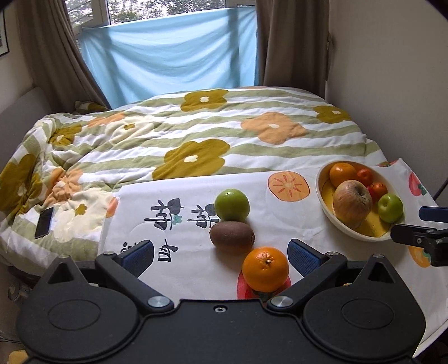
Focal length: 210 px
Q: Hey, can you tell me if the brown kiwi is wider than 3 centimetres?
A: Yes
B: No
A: A
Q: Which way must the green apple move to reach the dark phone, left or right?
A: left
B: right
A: A
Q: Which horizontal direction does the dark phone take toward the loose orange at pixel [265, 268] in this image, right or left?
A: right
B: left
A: A
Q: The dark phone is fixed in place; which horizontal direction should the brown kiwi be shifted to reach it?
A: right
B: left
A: B
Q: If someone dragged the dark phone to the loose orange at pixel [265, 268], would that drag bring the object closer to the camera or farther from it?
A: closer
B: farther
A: A
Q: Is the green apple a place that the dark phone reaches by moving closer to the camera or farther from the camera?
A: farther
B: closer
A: B
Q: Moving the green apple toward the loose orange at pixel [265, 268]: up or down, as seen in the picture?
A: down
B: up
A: A
